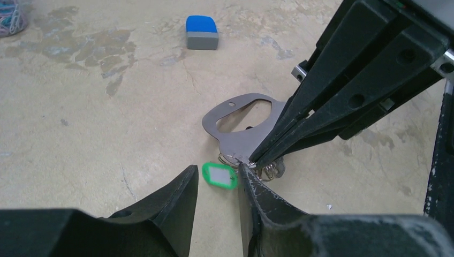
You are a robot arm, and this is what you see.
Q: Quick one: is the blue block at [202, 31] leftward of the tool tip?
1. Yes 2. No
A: 1
